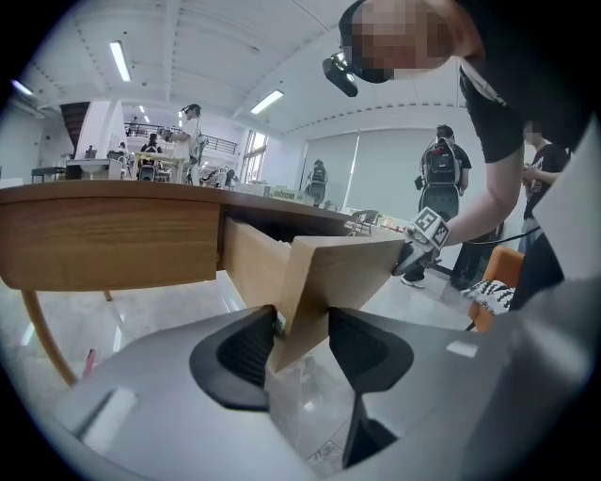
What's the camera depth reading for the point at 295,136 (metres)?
4.09
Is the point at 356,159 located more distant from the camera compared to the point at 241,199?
yes
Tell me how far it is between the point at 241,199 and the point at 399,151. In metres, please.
3.50
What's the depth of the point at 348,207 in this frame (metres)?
3.20
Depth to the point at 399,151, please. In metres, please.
2.29
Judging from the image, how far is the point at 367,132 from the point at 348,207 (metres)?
1.92
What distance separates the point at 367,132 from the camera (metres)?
2.70
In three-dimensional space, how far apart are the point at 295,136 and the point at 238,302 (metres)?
5.15
